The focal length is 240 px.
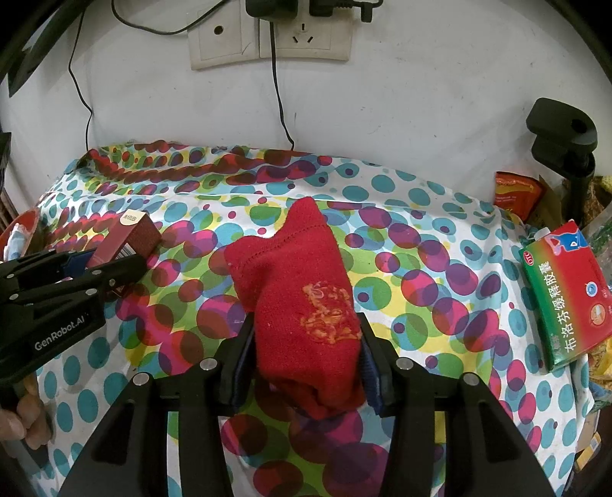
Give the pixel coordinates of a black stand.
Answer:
[566,149]

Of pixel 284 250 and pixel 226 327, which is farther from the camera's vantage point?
pixel 226 327

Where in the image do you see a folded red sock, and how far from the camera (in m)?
(302, 291), 0.086 m

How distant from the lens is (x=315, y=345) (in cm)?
7.8

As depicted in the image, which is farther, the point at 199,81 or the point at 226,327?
the point at 199,81

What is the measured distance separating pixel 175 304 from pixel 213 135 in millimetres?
214

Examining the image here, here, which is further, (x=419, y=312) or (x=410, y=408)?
(x=419, y=312)

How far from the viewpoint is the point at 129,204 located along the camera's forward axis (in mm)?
203

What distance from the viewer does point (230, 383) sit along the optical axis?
6.6 cm

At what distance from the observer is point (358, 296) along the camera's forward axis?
0.139 metres

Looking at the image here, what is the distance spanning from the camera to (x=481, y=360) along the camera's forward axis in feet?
0.303

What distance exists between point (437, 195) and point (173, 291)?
252 mm

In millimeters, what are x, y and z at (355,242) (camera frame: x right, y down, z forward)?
(36, -12, 166)

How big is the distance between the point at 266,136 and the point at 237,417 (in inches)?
10.20

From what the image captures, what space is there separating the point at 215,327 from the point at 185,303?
0.091ft

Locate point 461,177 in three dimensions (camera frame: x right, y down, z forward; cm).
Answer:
(17.6, -9.2, 21.0)

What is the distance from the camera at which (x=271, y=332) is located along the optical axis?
80 millimetres

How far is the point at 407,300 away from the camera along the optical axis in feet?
0.450

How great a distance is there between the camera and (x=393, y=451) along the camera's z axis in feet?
0.139
